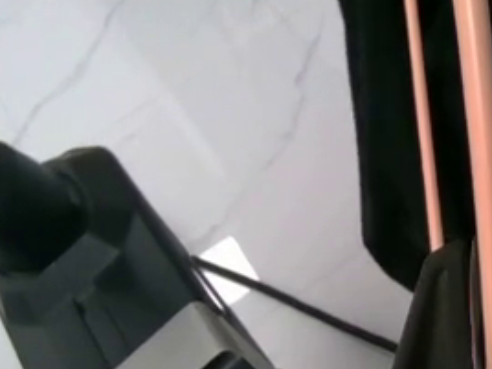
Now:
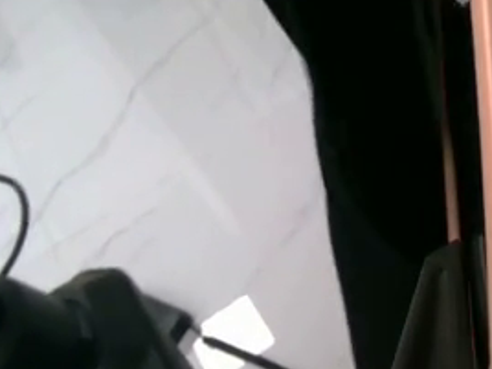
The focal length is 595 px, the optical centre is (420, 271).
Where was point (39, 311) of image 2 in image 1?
[30, 174]
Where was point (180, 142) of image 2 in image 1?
[160, 66]
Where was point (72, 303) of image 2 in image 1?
[62, 176]
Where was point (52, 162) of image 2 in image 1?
[29, 87]
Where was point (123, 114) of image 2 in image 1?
[101, 38]
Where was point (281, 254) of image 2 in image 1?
[263, 177]
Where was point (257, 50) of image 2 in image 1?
out of view
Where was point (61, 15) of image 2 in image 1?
out of view
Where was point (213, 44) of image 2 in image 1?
out of view
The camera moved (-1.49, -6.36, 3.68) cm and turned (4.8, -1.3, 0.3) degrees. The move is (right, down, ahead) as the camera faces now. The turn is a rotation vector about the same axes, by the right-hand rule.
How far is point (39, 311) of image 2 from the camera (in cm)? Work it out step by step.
Same point in image 1: (30, 174)
Lens distortion: too large to triangulate
Depth ≈ 41.5 cm
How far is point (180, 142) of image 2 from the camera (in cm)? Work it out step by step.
Same point in image 1: (160, 66)
Lens distortion: small
Corrected for the turn = (160, 66) rotated by (-4.8, 1.3, -0.3) degrees = (181, 123)
Parallax in y = 123 - 142 = -19 px
Pixels from centre = 123 - 271 = -148 px
Depth = (focal length · move down - pixels from centre · move ahead) / parallax = (595 · (-6.36) - (-148) · 3.68) / (-19) = (-3784.2 - (-544.64)) / (-19) = -3239.56 / (-19) = 170.5 cm
